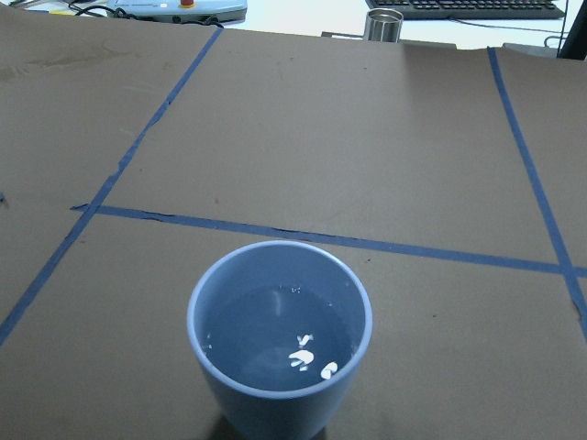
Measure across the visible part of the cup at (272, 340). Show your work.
Physical span ≈ 7.2 cm
Opposite edges: (190, 340), (369, 340)
Span in the image = 369 − 190 = 179 px
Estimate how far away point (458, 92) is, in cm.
53.3
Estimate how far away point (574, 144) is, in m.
0.46
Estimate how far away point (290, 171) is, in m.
0.41
